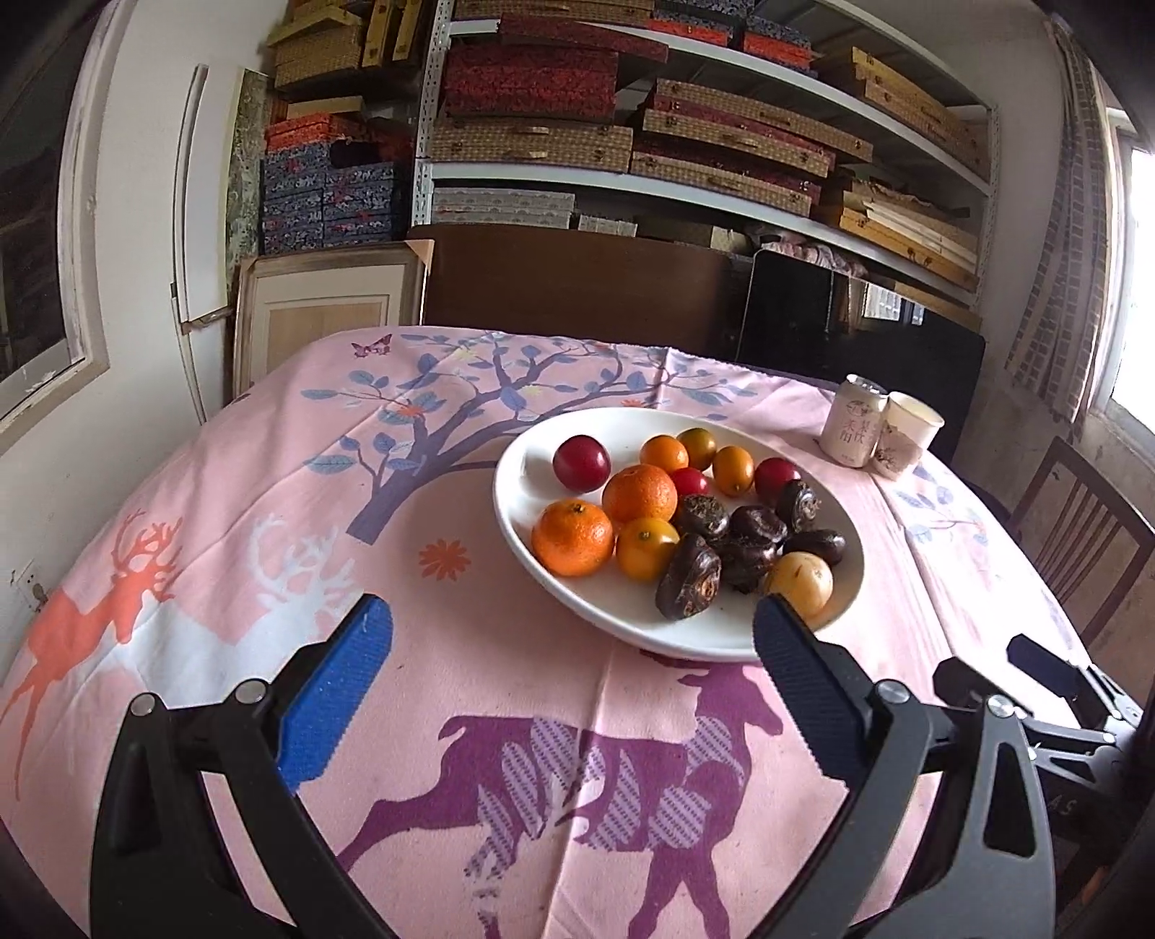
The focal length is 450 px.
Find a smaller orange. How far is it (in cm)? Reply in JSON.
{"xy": [663, 451], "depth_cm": 32.6}
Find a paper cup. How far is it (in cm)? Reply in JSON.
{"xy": [912, 422], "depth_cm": 36.4}
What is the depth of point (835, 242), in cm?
101.5
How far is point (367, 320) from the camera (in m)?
1.07
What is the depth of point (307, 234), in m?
1.07
